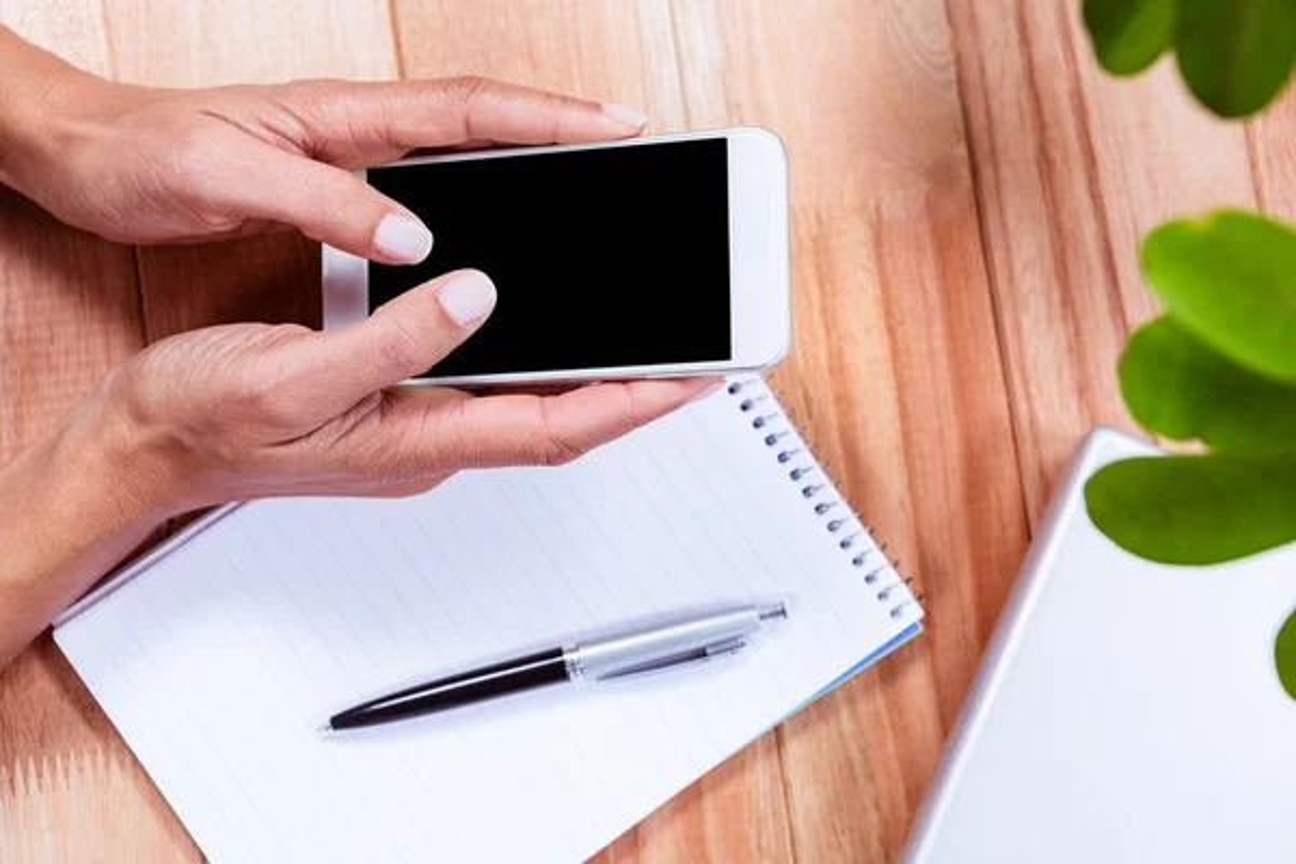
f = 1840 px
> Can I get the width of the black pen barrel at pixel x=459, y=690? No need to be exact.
9 mm.
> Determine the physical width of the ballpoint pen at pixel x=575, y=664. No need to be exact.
9 mm.
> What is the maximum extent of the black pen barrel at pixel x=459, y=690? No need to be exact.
74 mm.
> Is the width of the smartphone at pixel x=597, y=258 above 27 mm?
Yes.
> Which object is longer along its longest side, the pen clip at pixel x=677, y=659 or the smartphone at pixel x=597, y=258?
The smartphone.
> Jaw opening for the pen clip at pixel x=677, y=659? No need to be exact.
4 mm.
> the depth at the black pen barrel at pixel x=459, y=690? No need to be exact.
560 mm.
